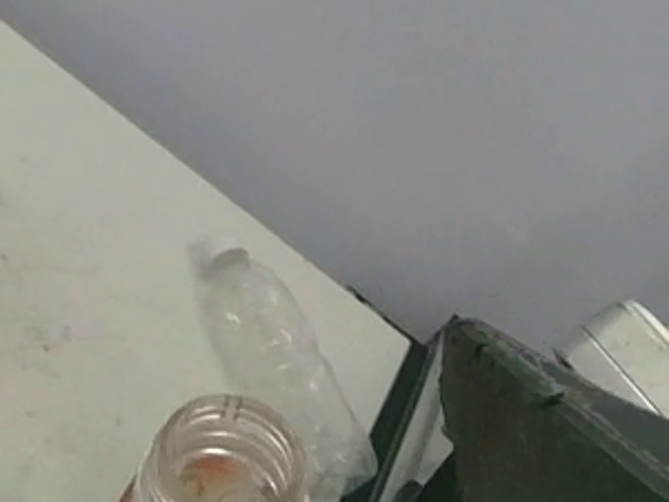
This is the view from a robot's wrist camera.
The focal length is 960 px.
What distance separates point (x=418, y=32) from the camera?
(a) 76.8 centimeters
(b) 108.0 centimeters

(a)

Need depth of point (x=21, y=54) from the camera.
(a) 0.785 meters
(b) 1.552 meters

(a)

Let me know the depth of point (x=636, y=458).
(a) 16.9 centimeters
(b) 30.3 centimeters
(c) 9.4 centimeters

(c)

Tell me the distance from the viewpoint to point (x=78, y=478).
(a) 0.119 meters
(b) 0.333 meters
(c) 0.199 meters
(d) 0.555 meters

(d)

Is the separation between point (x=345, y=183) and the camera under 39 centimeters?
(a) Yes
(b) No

(b)

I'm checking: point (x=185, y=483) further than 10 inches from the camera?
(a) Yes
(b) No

(b)

